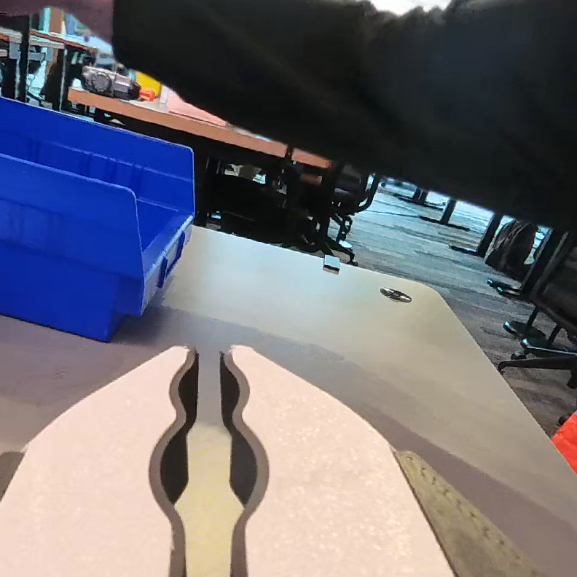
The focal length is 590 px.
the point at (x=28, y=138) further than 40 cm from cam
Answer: Yes.
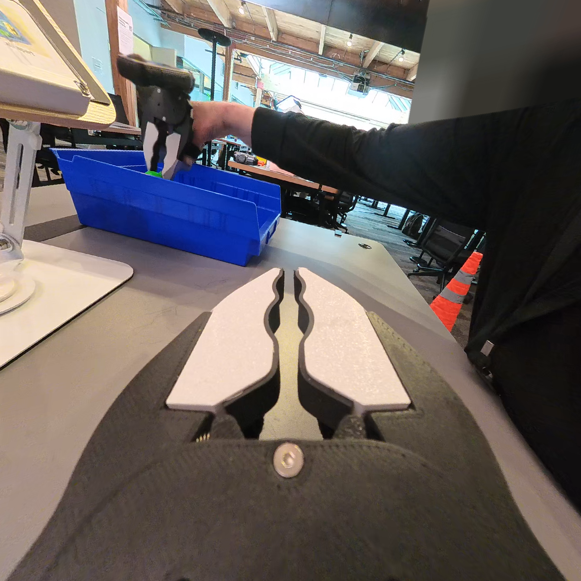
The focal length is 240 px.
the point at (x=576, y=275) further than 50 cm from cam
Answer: No.
